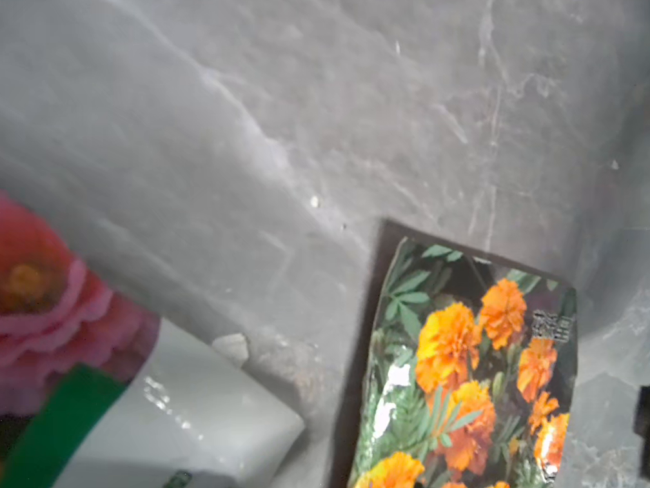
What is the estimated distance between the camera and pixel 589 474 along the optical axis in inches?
8.05

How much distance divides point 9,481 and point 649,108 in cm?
25.0

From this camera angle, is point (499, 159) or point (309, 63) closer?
point (309, 63)

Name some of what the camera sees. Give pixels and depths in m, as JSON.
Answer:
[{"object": "marigold packet", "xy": [465, 386], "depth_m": 0.136}, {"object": "multicolour packet", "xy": [112, 481], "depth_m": 0.075}]

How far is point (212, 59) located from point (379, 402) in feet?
0.29

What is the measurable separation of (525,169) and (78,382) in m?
0.14

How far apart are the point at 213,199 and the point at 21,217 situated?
0.103ft

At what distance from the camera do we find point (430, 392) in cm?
12.7

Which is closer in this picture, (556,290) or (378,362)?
(378,362)

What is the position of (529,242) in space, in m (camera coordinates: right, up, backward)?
(0.073, 0.000, -0.152)

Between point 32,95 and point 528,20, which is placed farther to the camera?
point 528,20

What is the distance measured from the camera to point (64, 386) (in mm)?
70

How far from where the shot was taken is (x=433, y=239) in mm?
125

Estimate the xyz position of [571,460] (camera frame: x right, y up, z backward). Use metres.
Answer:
(0.114, -0.094, -0.191)

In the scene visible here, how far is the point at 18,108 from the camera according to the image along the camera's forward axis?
0.227 ft

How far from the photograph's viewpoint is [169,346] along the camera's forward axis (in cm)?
8.3

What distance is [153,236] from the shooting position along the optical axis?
0.268 ft

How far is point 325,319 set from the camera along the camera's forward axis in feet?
0.35
